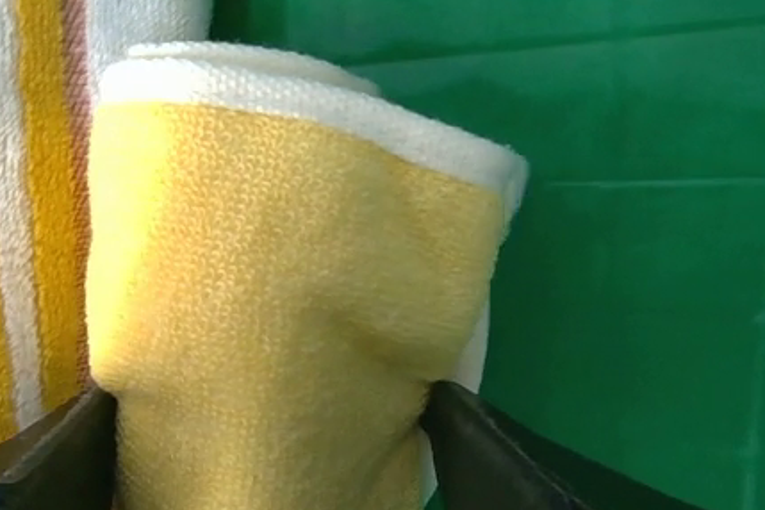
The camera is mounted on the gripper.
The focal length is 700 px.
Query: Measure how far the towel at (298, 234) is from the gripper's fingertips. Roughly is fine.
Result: 6 centimeters.
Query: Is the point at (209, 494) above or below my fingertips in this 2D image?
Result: Below.
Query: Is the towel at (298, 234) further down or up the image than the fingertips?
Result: Up.
